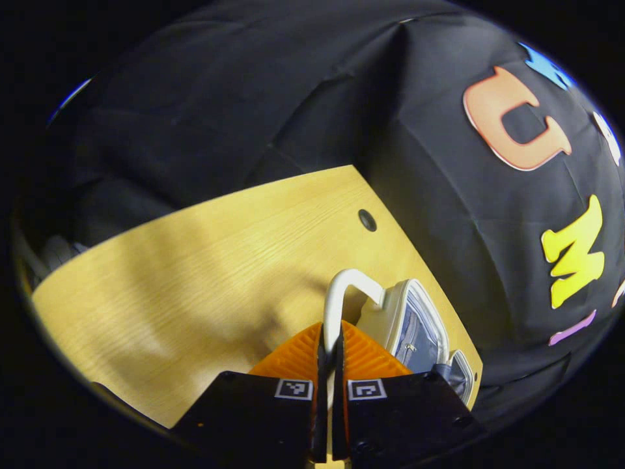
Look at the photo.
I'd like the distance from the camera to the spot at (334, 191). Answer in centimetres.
34.6 cm.
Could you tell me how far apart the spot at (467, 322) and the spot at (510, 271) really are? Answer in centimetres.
26.3 cm.
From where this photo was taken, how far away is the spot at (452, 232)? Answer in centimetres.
41.4 cm.
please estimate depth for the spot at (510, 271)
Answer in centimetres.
34.4 cm.
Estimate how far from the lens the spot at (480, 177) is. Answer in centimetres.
32.7 cm.
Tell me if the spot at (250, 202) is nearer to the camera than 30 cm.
Yes.
